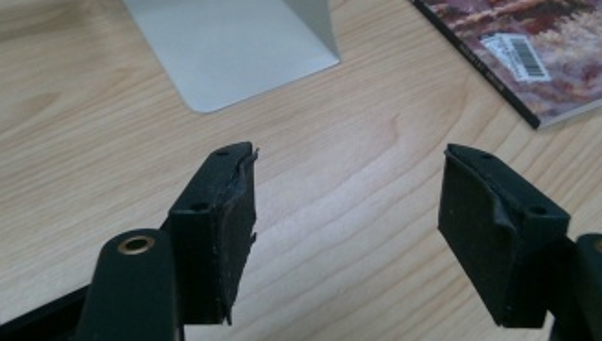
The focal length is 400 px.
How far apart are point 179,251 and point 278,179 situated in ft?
0.33

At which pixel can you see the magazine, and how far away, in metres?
[545, 13], 0.244 metres

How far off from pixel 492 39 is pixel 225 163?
20.2cm

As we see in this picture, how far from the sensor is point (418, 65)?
0.720 feet

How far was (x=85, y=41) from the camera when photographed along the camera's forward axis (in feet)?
0.69

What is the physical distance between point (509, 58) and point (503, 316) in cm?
18.6

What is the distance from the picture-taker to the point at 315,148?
18.2cm

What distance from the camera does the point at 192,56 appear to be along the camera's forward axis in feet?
0.69

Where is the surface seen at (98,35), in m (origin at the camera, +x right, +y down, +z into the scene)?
(-0.109, -0.073, 0.213)

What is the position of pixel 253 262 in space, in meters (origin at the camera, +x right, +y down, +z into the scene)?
(-0.018, 0.034, 0.150)

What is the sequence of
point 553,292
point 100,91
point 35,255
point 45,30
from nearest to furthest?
point 553,292, point 35,255, point 100,91, point 45,30

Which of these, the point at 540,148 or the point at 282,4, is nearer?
the point at 540,148

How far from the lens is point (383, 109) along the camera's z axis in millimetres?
198

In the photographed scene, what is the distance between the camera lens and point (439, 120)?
0.647ft

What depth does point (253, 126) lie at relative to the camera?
0.611 feet

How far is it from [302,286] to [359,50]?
13.8cm

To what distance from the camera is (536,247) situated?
68 millimetres

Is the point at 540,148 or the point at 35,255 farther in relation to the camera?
the point at 540,148
